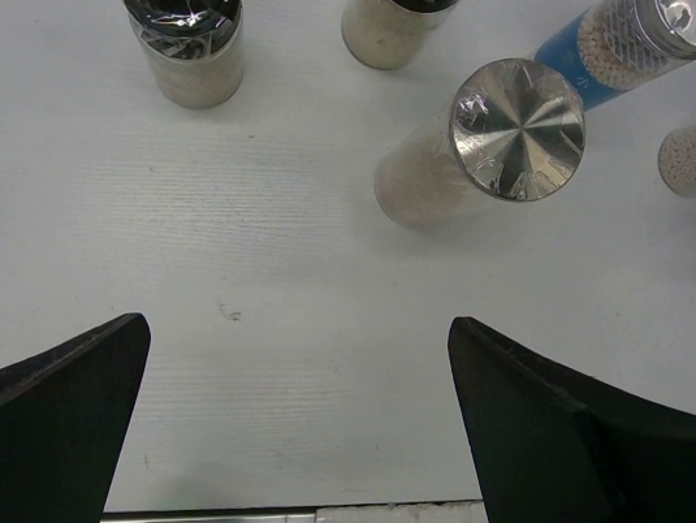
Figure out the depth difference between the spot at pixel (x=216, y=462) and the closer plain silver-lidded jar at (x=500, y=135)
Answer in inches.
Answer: 4.5 in
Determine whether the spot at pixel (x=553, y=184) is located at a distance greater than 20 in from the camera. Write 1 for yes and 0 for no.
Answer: 0
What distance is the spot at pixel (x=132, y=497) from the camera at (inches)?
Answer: 13.3 in
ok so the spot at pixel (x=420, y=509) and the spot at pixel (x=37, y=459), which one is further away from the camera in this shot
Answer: the spot at pixel (x=420, y=509)
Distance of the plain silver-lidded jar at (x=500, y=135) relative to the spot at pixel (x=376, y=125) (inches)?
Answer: 6.3 in
